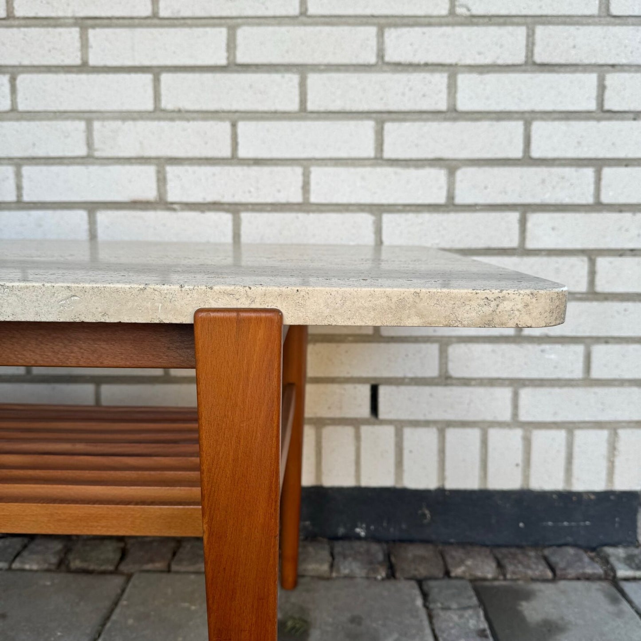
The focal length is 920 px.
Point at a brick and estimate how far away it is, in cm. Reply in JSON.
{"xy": [376, 92], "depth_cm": 158.6}
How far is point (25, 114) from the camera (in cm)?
161.1
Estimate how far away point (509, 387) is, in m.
1.65
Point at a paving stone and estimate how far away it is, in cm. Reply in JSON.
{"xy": [523, 564], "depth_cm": 161.5}
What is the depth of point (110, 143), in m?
1.61
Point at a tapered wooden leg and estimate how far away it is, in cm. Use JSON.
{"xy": [294, 456], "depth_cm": 147.2}
